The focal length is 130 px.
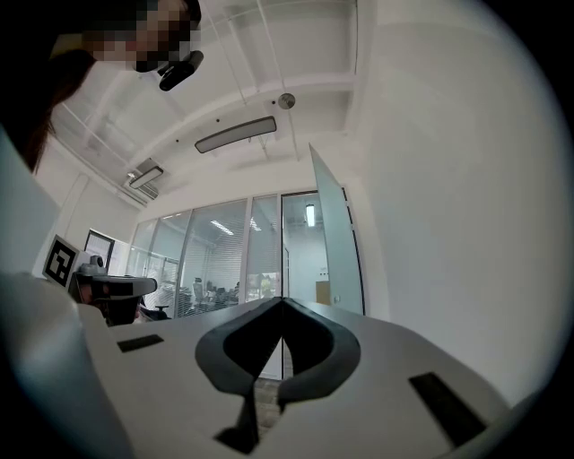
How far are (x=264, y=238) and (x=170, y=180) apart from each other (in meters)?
3.249

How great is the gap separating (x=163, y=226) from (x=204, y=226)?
1243 millimetres

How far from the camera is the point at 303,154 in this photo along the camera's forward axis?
2.138 meters

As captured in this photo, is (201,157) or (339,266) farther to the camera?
(201,157)

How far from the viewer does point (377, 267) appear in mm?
1297

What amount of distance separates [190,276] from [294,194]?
1951 millimetres

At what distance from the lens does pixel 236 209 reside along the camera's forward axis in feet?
6.478

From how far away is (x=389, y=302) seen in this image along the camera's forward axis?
3.649 feet

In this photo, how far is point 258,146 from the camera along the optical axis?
8.142ft

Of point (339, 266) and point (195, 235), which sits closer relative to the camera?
point (339, 266)

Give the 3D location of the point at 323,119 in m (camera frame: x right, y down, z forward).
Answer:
(0.712, -2.031, 2.072)

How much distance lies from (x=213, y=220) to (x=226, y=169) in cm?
109.7

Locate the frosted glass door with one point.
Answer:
(334, 239)

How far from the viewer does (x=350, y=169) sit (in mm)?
1843

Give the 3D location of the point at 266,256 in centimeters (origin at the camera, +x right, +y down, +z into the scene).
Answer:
(-22.1, 34.2, 161.7)

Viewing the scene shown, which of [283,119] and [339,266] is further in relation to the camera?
[283,119]

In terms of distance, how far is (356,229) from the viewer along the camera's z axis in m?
1.508
